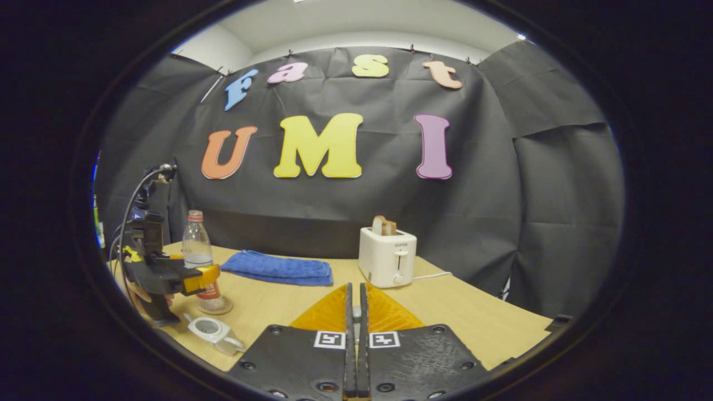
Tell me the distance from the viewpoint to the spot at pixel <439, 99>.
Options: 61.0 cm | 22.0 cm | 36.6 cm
61.0 cm
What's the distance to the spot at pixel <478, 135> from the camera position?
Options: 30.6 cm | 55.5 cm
55.5 cm
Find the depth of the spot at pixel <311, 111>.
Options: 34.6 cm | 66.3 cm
66.3 cm
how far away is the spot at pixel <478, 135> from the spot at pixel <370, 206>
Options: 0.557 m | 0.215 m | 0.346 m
0.557 m
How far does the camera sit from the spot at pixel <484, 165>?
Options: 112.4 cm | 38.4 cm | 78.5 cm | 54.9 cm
54.9 cm
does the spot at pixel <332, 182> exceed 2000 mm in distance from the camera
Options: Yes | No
No
